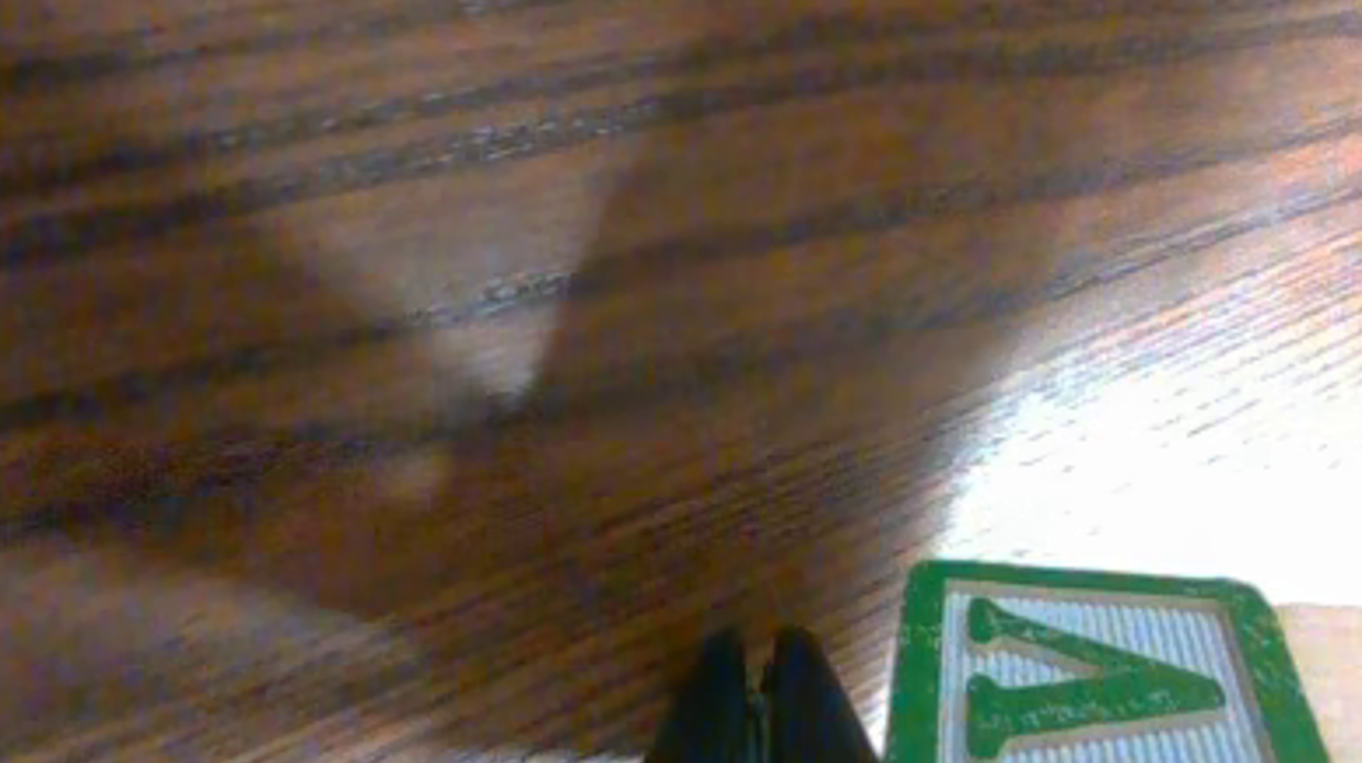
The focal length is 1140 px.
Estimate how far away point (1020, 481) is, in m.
0.114
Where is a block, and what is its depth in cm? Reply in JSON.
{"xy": [1104, 757], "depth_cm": 7.9}
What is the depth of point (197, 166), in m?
0.062
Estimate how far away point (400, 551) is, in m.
0.076
